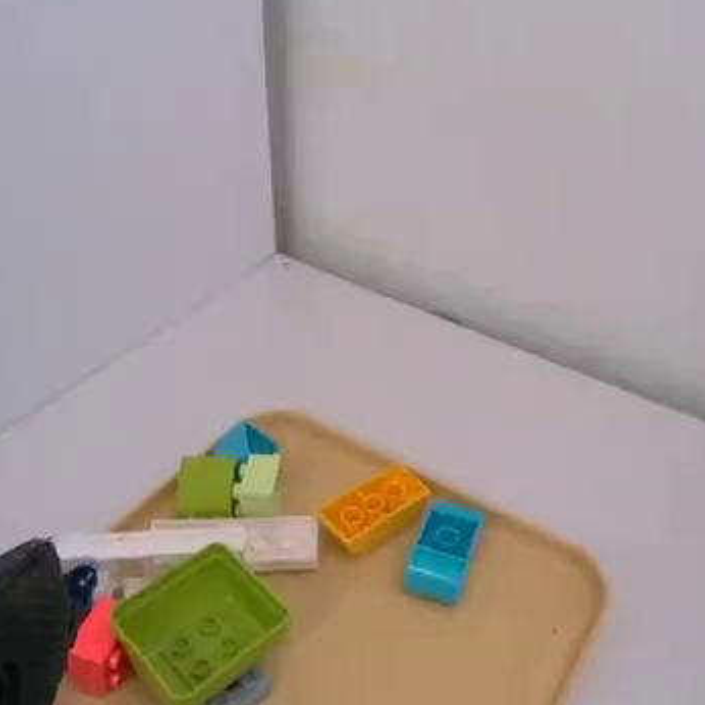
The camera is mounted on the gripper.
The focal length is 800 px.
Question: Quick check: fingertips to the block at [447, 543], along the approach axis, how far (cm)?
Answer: 27.8 centimeters

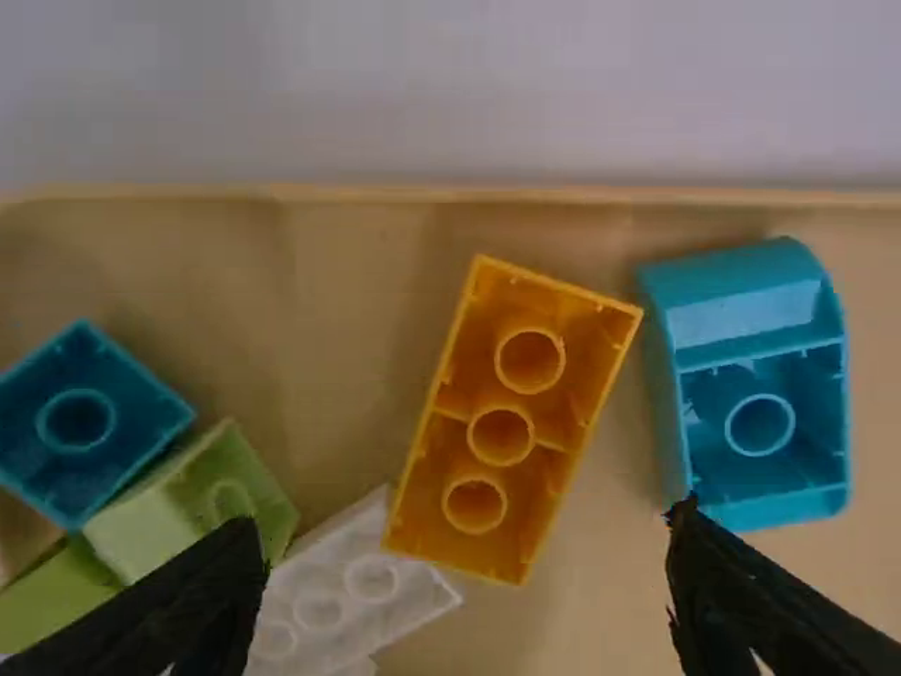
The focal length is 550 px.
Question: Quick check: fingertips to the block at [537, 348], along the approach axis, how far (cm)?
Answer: 3.0 centimeters

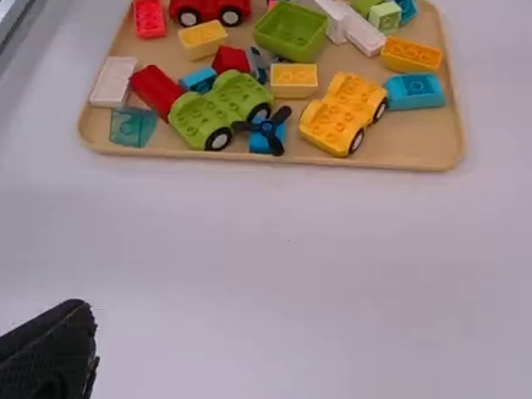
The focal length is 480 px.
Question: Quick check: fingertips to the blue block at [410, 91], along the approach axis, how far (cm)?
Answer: 40.7 centimeters

